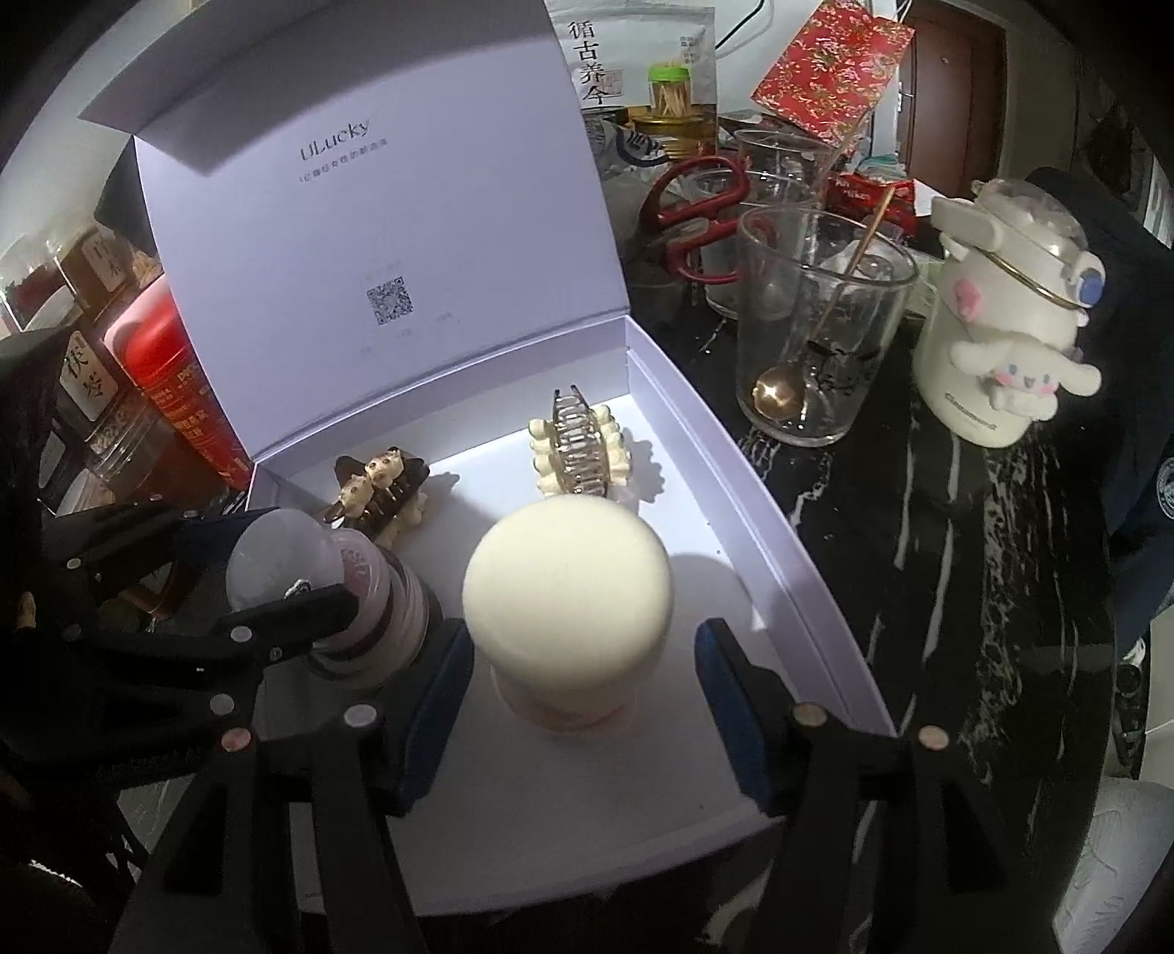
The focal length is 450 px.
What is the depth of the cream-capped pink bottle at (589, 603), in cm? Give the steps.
Real span: about 4.9 cm
Edges: (481, 652), (670, 568)
Span in pixels = sqrt((670 - 481)^2 + (652 - 568)^2) = 207 px
Distance = focal length * real span / span in pixels = 450 * 4.9 / 207 = 10.7 cm
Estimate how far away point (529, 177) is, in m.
0.17
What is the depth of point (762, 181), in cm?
24.3
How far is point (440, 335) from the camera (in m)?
0.20
